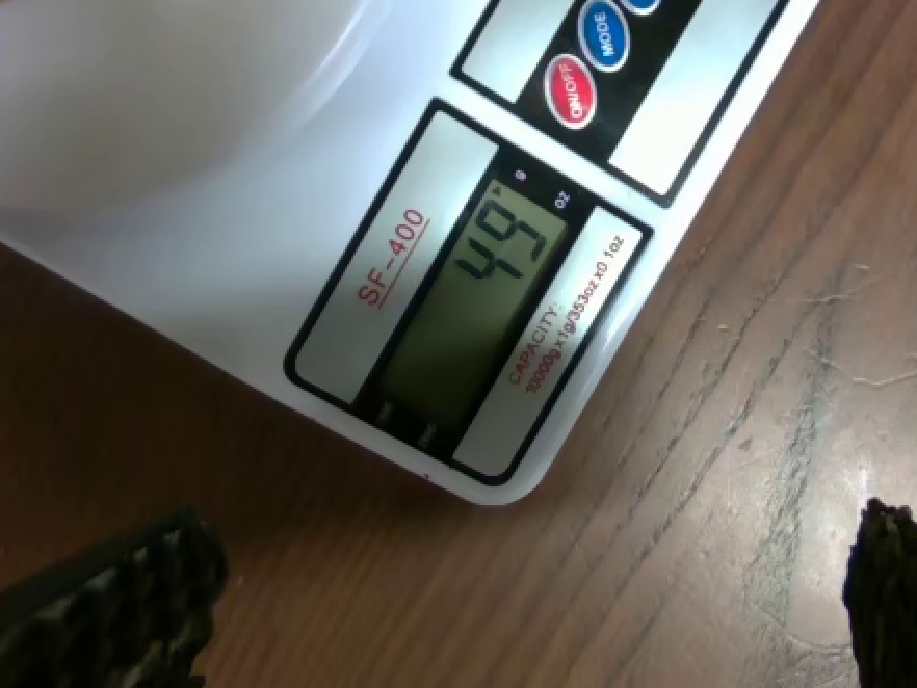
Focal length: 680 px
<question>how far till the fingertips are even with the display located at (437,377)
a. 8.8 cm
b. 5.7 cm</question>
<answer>b</answer>
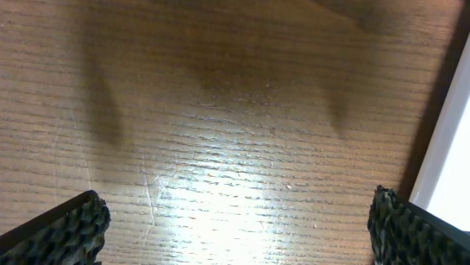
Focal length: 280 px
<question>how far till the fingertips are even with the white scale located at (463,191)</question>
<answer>1.7 cm</answer>
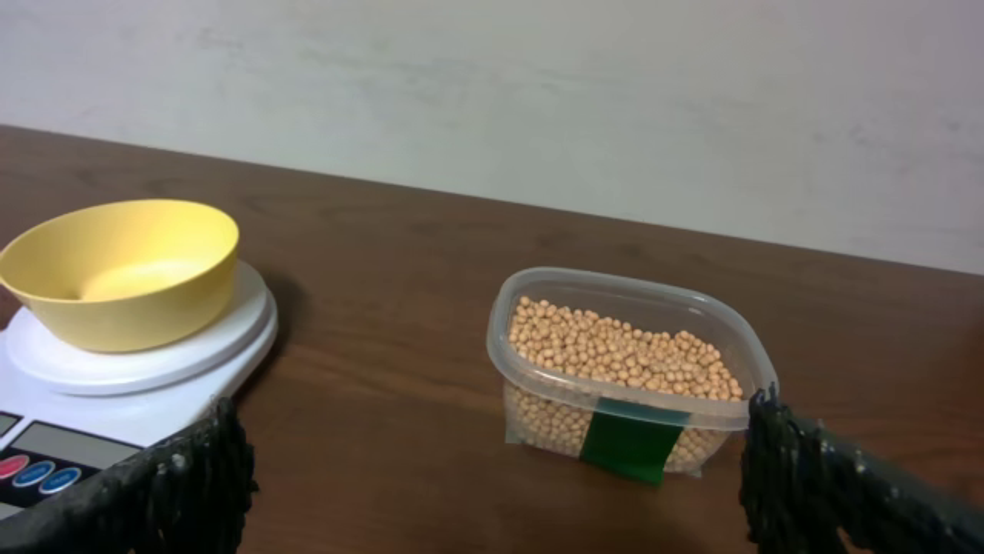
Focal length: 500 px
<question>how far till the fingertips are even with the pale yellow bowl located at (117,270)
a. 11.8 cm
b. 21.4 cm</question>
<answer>b</answer>
